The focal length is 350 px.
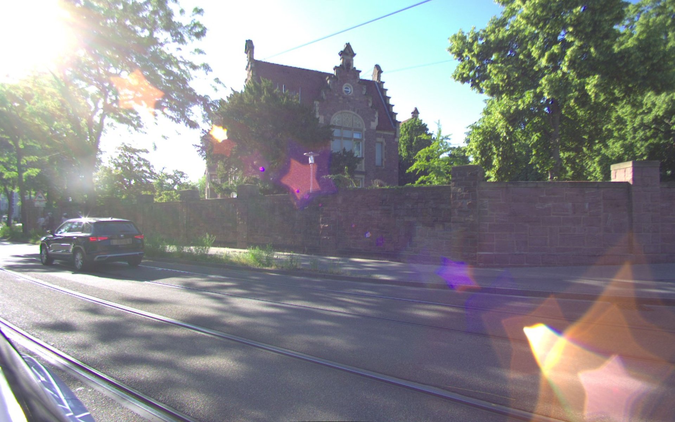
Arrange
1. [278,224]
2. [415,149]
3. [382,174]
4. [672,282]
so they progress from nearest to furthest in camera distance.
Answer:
[672,282] → [278,224] → [382,174] → [415,149]

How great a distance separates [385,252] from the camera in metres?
11.2

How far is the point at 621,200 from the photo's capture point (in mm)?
9419

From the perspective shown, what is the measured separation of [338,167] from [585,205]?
45.9 feet

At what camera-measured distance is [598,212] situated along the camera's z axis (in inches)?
370

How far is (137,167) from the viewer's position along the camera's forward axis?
4574 centimetres

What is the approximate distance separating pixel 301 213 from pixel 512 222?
7.31 metres

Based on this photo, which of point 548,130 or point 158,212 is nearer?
point 548,130

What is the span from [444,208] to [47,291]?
9816mm

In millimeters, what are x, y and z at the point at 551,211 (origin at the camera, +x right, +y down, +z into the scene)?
(5910, 46, 9466)

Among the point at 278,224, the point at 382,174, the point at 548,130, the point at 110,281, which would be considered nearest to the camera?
the point at 110,281

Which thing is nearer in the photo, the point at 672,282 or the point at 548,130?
the point at 672,282

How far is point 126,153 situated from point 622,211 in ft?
169

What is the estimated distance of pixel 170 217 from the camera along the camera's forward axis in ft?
63.1

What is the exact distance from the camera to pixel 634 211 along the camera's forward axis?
9.35 meters

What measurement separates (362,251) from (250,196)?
6.23 metres

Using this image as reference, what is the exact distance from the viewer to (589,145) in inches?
684

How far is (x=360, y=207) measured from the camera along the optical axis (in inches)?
467

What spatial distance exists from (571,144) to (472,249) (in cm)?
1337

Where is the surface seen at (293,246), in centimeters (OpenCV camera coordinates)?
(-153, 139, 1369)

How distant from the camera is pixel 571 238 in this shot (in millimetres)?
9459

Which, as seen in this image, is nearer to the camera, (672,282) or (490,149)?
(672,282)

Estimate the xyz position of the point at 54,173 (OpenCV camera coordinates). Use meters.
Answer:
(-29.80, -3.82, 37.67)
